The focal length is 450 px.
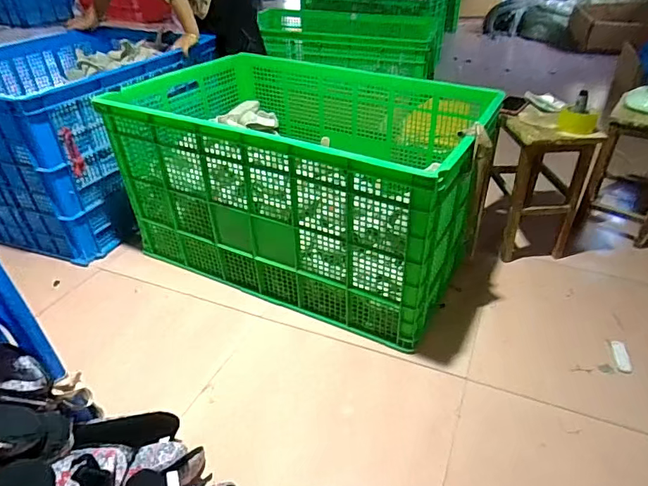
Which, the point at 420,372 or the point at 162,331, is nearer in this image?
the point at 420,372

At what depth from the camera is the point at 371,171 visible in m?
0.99

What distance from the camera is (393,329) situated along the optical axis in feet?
3.94

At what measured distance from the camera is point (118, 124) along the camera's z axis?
53.89 inches

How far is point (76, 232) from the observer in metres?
1.54

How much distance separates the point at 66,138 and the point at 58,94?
128 mm

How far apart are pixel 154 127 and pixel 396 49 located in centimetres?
144.8

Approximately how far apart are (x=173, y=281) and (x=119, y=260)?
0.784 ft

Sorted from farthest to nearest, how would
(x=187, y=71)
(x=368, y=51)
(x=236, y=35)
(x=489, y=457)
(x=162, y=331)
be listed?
(x=368, y=51) → (x=236, y=35) → (x=187, y=71) → (x=162, y=331) → (x=489, y=457)

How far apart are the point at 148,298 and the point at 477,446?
3.319 feet

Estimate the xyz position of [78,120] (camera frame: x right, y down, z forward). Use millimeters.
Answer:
(-751, -379, 1443)

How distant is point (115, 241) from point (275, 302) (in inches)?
26.58

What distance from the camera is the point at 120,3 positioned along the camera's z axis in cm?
217.6

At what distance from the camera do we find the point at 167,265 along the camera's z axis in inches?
61.78

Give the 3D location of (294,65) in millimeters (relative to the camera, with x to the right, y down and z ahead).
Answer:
(-118, -723, 1834)

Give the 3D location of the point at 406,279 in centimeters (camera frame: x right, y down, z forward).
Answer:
(20.4, 8.9, 107.9)

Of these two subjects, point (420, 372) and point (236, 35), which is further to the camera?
point (236, 35)

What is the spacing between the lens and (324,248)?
1191 mm

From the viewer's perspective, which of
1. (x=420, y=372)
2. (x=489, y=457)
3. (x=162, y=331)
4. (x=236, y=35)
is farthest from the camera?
(x=236, y=35)

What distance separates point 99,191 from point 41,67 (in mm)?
827

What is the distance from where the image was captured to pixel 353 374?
115.8 cm

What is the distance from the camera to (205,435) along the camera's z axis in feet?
3.31

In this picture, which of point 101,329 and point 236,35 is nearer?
point 101,329
